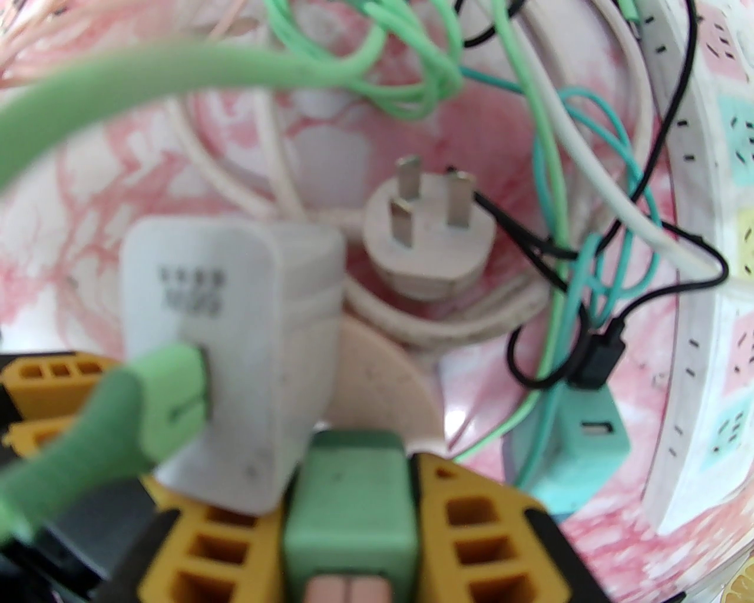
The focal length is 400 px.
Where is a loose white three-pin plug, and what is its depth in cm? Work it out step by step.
Position in the image: (426, 248)
Edge pixels: (364, 210), (489, 253)
Size in the image = √((489 − 364)² + (253 − 210)²) = 132 px
Real size ≈ 3.7 cm
Depth = focal length × real size / size in the image = 400 × 3.7 / 132 = 11.2 cm
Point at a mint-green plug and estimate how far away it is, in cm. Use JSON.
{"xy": [347, 494], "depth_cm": 6.3}
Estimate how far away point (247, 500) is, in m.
0.057
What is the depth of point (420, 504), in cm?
6.6
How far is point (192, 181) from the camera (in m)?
0.131
